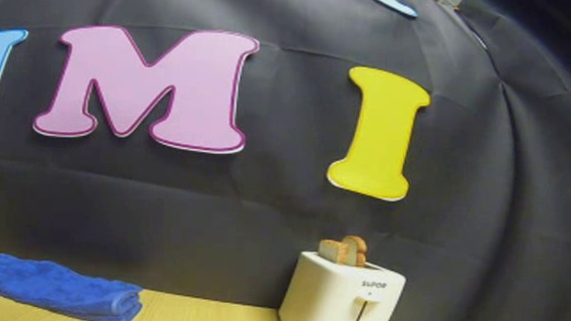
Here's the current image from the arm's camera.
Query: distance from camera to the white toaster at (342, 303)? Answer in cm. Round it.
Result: 35
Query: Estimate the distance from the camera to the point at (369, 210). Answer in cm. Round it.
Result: 59
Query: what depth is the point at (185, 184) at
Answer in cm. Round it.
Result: 47
